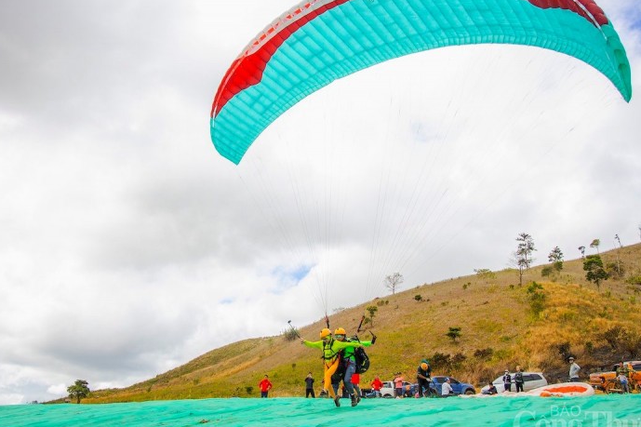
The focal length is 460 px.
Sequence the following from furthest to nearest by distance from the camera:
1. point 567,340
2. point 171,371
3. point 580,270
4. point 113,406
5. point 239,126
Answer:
point 171,371
point 580,270
point 567,340
point 239,126
point 113,406

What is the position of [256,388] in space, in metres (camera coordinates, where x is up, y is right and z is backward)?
(-14.15, -5.20, -37.96)

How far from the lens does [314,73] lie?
1225 centimetres

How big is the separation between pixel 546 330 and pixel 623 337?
16.5ft

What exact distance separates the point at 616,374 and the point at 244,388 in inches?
1103

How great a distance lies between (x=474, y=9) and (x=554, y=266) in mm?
56185

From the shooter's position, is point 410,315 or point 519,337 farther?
point 410,315

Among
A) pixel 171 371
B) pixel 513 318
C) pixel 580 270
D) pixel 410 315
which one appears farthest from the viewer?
pixel 171 371

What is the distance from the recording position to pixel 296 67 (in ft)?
39.0

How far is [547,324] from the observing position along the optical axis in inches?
1330

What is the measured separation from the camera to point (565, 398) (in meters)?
8.75

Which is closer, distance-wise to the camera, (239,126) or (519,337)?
(239,126)

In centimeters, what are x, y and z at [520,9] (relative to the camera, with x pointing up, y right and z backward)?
(448, 439, -1006)

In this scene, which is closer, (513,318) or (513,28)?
(513,28)

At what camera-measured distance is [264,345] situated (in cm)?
6578

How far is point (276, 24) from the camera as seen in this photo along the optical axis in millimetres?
11013

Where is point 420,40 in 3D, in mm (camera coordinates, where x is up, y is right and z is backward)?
(4353, 2524, -11546)

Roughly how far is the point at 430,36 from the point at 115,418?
1053cm

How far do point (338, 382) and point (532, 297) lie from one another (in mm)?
34594

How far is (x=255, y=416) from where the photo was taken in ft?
24.3

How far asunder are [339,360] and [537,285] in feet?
123

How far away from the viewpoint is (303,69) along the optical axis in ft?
39.4

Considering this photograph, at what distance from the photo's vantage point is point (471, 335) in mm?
35914
